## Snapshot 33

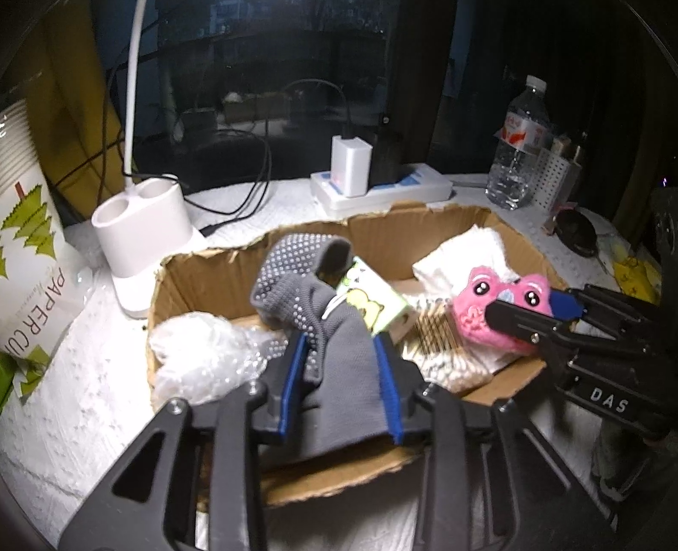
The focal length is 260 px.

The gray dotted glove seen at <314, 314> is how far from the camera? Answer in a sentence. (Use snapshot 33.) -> It's 11.7 cm away.
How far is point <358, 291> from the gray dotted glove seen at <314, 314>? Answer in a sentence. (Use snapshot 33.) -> It's about 3.9 cm.
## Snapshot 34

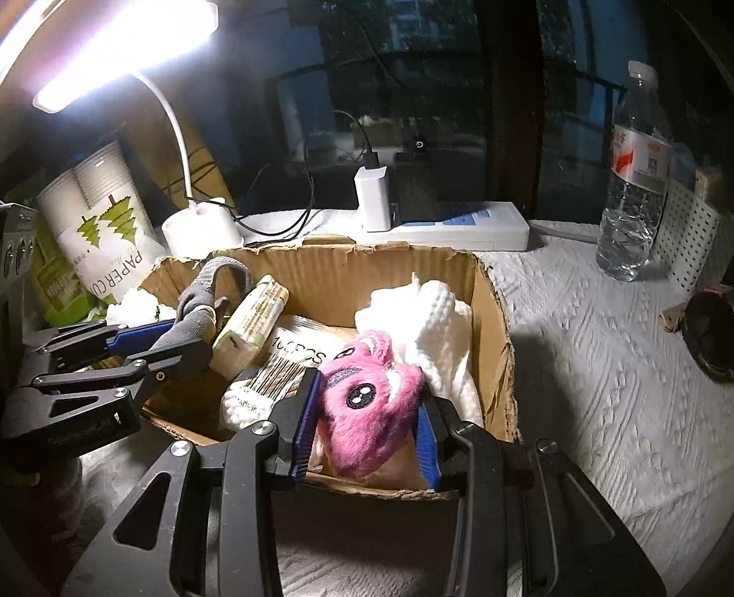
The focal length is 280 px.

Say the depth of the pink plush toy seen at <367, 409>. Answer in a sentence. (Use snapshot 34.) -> I'd estimate 9.4 cm.
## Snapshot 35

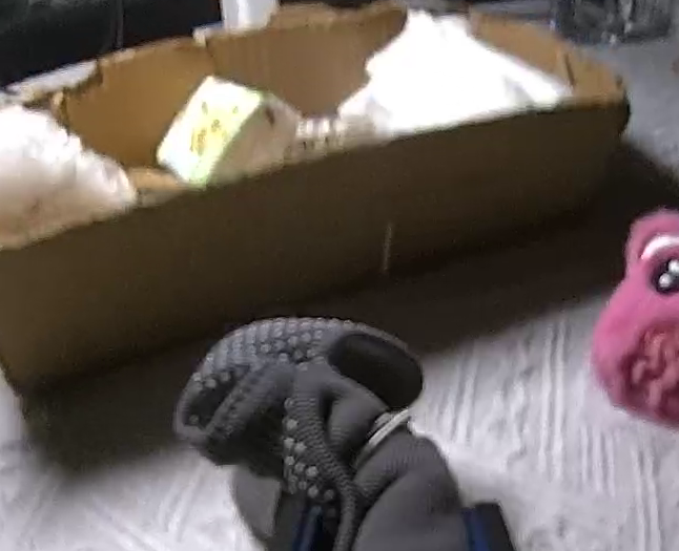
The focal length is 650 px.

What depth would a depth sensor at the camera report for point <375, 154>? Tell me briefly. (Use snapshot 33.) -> Somewhere near 25.8 cm.
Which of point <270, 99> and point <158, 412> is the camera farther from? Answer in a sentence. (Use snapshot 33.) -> Point <270, 99> is the farther one.
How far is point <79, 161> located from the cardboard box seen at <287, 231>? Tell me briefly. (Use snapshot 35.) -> 8.1 cm
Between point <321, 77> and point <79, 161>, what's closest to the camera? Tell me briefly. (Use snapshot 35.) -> point <79, 161>
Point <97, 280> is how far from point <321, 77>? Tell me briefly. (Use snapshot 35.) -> Looks like 17.4 cm.
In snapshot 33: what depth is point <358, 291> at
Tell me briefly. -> Roughly 14.8 cm from the viewpoint.
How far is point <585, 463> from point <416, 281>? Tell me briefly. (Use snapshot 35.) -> Just about 9.8 cm.
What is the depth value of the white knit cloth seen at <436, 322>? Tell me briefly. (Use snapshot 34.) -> About 12.9 cm.
